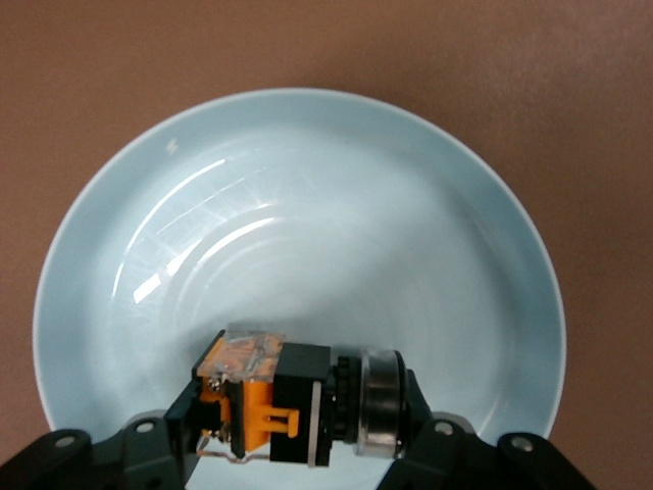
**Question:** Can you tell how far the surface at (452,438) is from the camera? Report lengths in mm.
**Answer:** 107

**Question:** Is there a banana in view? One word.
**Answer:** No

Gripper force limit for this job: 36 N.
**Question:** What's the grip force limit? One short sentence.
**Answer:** The gripper force limit is 36 N.

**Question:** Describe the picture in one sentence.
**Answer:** A gripper holds a small orange and black part with a metal end over a pale, shiny round plate on a brown surface.

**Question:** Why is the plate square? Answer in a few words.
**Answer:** It isn't square; it's round.

